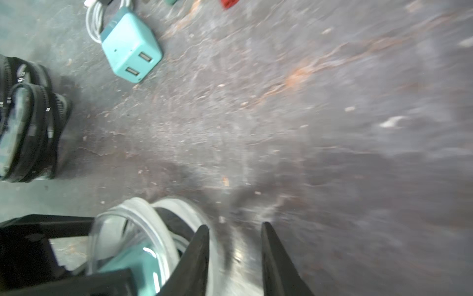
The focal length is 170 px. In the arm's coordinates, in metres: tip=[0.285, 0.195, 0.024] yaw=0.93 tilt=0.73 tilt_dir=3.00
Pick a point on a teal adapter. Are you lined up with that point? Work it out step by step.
Teal adapter: pixel (130, 46)
Going straight down, the gripper lands at: (243, 228)
Gap right in the picture ≈ -0.087 m
Gap up in the picture ≈ 0.130 m
Picture right, in the arm's axes = (cos(yaw), sin(yaw)) = (cos(0.93), sin(0.93)) = (0.598, 0.802)
Picture up, in the arm's axes = (-sin(yaw), cos(yaw)) = (-0.802, 0.598)
Move = gap right × picture right + gap up × picture up = -0.087 × (0.598, 0.802) + 0.130 × (-0.802, 0.598) = (-0.156, 0.008) m
Goal = tip + move = (0.285, 0.195) + (-0.156, 0.008) = (0.129, 0.203) m
Length of the move = √((-0.156)² + 0.008²) = 0.156 m
Lined up (within 0.02 m)? 0.156 ≥ 0.02, so no
